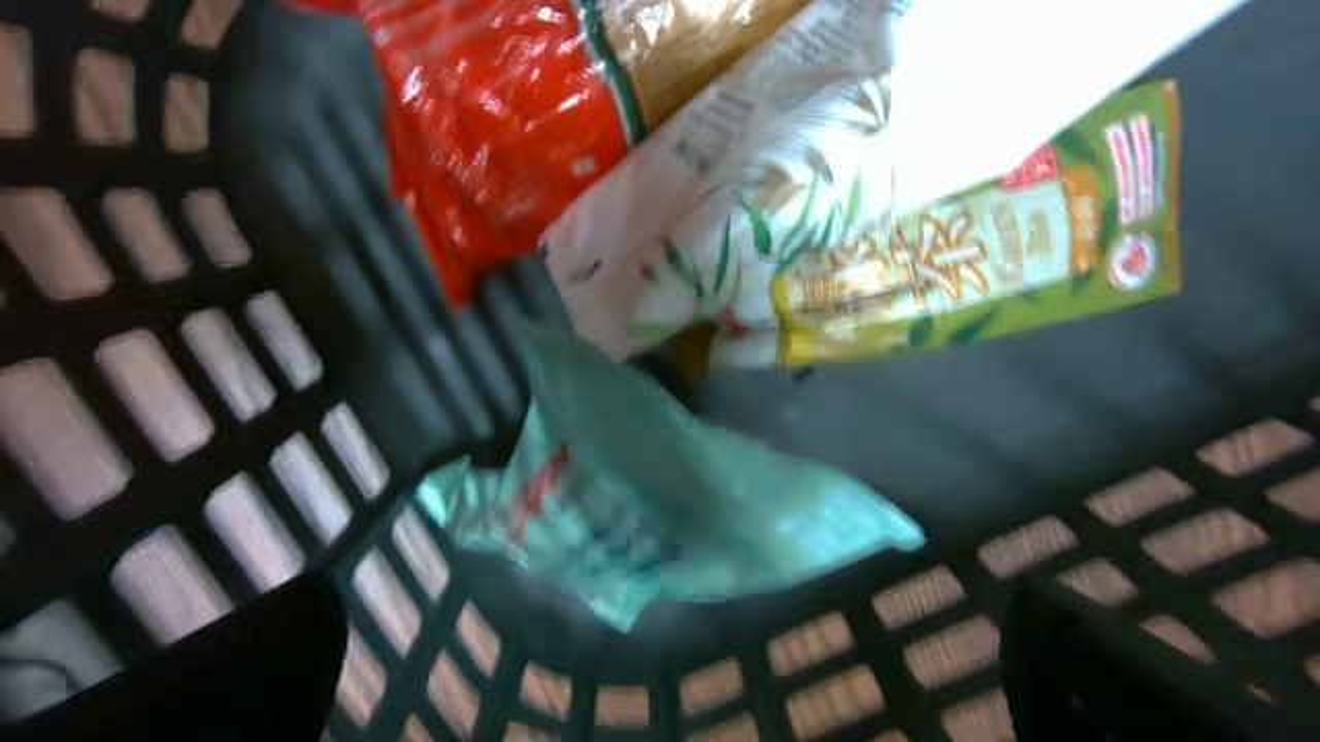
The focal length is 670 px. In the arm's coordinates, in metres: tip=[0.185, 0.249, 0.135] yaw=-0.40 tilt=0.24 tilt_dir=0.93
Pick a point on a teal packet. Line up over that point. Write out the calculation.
Teal packet: at (644, 506)
Spot straight below the gripper: (647, 504)
Offset right in the image ~ -0.001 m
Offset up in the image ~ -0.001 m
Image right, in the arm's axes = (cos(yaw), sin(yaw)) = (cos(-0.40), sin(-0.40)) = (0.921, -0.389)
Image up, in the arm's axes = (-sin(yaw), cos(yaw)) = (0.389, 0.921)
Move = offset right * image right + offset up * image up = -0.001 * (0.921, -0.389) + (-0.001) * (0.389, 0.921) = (-0.001, -0.001) m
New position = tip + move = (0.185, 0.249) + (-0.001, -0.001) = (0.184, 0.248) m
Length of the move = sqrt((-0.001)**2 + (-0.001)**2) = 0.001 m
Lined up before the move (within 0.02 m)? 0.001 < 0.02, so yes
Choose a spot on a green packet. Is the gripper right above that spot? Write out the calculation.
Green packet: at (1042, 248)
Spot straight below the gripper: (647, 504)
Offset right in the image ~ 0.096 m
Offset up in the image ~ 0.048 m
Image right, in the arm's axes = (cos(yaw), sin(yaw)) = (cos(-0.40), sin(-0.40)) = (0.921, -0.389)
Image up, in the arm's axes = (-sin(yaw), cos(yaw)) = (0.389, 0.921)
Move = offset right * image right + offset up * image up = 0.096 * (0.921, -0.389) + 0.048 * (0.389, 0.921) = (0.107, 0.007) m
New position = tip + move = (0.185, 0.249) + (0.107, 0.007) = (0.292, 0.256) m
Length of the move = sqrt(0.107**2 + 0.007**2) = 0.107 m
Lined up (within 0.02 m)? 0.107 >= 0.02, so no
